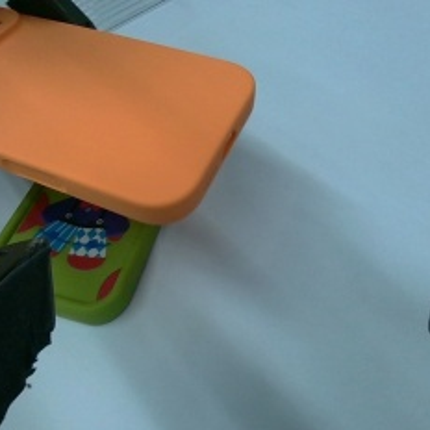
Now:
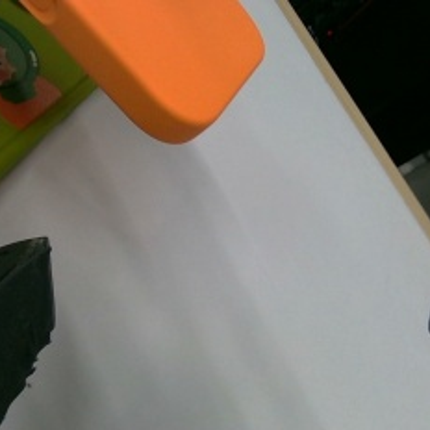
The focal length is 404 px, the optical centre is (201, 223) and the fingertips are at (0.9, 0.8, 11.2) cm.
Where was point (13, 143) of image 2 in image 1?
[144, 229]
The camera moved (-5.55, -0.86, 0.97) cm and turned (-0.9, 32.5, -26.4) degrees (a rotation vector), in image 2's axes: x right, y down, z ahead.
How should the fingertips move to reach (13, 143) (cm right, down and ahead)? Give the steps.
Same point in image 1: (144, 229)
Lens distortion: small
With the camera's turn undone = (144, 229) rotated by (0.9, -32.5, 26.4) degrees = (-127, 126)
Shift in x = -127 - 13 = -140 px
Pixels from centre = -127 - 201 = -328 px
Depth = (focal length * move right - pixels from centre * move ahead) / shift = (404 * (-5.55) - (-328) * 0.97) / (-140) = (-2242.2 - (-318.16)) / (-140) = -1924.04 / (-140) = 13.7 cm
Right of the camera = (x - centre x) * depth / focal length = (13 - 201) * 13.7 / 404 = -6.4 cm
Down from the camera = (y - centre y) * depth / focal length = (143 - 223) * 13.7 / 404 = -2.7 cm
Offset = (right, down, depth) - fingertips = (-6.4, -2.7, 13.7) - (0.9, 0.8, 11.2) = (-7.3, -3.5, 2.5) cm
Between the fingers? no
